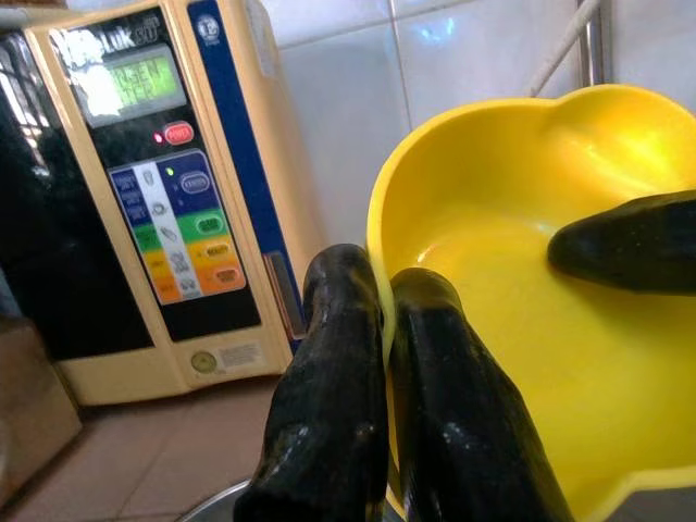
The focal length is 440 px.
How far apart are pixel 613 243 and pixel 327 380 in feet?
0.385

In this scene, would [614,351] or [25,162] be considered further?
[25,162]

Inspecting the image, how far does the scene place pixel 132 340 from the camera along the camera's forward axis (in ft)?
1.094

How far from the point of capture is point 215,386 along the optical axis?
0.382 metres

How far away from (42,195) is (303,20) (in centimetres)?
28.0

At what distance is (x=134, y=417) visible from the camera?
366 millimetres

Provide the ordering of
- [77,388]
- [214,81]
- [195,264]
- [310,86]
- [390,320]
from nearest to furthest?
[390,320] → [214,81] → [195,264] → [77,388] → [310,86]

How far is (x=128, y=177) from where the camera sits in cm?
29.5

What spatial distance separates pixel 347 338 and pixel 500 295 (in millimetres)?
96

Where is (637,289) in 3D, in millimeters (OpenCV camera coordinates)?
(89, 9, 135)

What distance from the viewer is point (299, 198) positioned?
320 millimetres

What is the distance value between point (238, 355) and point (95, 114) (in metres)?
0.193

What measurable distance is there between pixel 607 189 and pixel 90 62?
0.984 ft

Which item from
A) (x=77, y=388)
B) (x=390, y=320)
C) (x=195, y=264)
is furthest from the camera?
(x=77, y=388)

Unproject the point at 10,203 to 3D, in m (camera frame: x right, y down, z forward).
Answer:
(-0.241, -0.039, 0.308)

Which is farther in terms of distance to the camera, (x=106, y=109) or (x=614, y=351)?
(x=106, y=109)

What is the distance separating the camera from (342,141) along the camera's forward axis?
0.453 m

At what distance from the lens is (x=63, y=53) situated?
274mm

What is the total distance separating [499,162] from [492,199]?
0.014 meters

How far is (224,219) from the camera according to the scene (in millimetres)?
303

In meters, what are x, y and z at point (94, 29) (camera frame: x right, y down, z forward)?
(-0.159, -0.142, 0.269)

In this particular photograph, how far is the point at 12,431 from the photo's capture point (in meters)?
0.291
